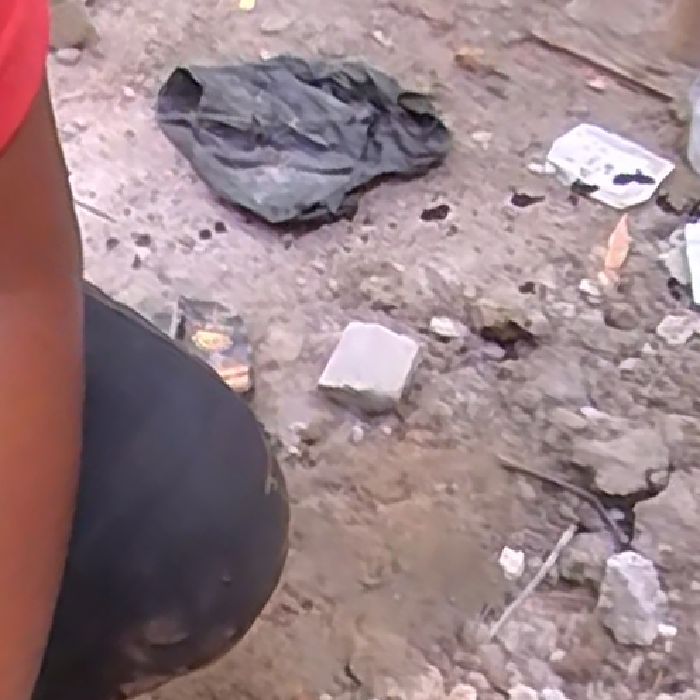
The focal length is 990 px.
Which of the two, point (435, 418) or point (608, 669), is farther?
point (435, 418)

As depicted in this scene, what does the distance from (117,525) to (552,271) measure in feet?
1.897

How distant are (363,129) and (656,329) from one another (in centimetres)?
32.6

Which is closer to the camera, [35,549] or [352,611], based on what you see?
[35,549]

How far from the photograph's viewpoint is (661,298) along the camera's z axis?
0.835 metres

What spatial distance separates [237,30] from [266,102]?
0.142 metres

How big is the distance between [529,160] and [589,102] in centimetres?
12.7

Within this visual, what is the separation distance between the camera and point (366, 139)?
0.916 meters

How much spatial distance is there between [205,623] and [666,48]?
34.23 inches

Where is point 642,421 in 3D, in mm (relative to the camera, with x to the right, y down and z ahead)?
(216, 52, 722)

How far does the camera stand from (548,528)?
68.5cm

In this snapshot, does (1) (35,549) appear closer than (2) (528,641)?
Yes

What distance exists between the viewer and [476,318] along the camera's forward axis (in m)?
0.801

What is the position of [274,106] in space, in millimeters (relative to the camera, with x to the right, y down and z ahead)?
(-70, -228, 929)

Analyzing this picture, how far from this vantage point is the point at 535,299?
31.31 inches

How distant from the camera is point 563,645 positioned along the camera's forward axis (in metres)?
0.665

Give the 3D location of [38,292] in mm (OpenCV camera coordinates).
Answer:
(-94, -17, 302)

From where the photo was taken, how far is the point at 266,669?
1.939 feet

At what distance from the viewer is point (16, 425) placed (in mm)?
292

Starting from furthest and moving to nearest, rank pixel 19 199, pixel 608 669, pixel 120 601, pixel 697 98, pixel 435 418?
pixel 697 98, pixel 435 418, pixel 608 669, pixel 120 601, pixel 19 199

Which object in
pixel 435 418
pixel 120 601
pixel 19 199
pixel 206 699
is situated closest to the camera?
pixel 19 199

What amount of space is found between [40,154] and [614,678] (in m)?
0.504

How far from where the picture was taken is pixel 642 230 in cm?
88.6
